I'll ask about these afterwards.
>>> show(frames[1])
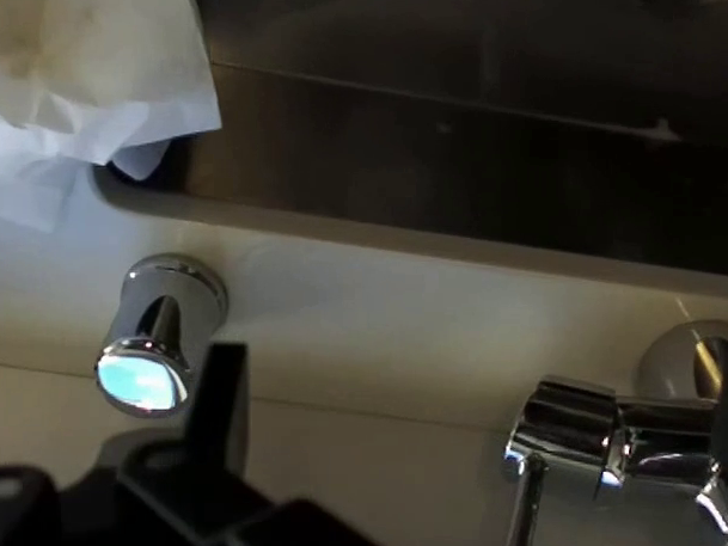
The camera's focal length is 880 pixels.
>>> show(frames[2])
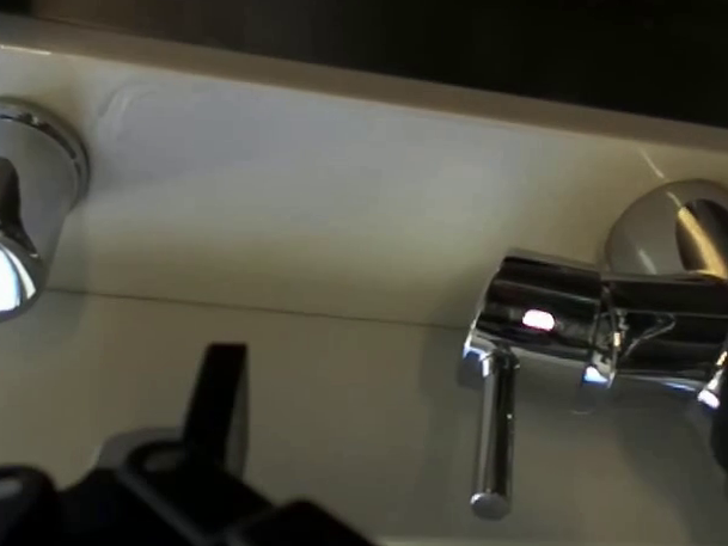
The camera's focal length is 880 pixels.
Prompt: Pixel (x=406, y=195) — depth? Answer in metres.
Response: 0.316 m

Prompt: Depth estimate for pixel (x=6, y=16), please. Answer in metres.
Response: 0.269 m

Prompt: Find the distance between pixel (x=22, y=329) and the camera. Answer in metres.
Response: 0.304 m

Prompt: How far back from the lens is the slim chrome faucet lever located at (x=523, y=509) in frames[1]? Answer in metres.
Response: 0.327 m

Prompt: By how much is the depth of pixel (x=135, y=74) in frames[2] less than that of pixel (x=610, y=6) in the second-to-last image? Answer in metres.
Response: 0.227 m

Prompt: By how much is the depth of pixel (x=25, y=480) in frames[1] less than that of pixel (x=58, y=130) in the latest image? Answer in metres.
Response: 0.166 m

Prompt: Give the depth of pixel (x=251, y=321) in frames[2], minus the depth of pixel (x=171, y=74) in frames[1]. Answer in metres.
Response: 0.050 m

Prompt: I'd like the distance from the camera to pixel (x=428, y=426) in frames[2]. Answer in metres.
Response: 0.321 m

